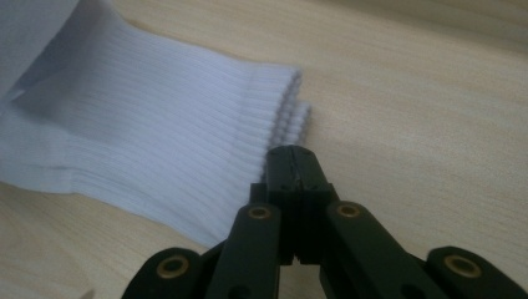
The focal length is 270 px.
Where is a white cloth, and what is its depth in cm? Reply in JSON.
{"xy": [146, 120], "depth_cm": 11.1}
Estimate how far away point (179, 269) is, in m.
0.06
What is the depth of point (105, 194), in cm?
13.2
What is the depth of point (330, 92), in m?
0.12
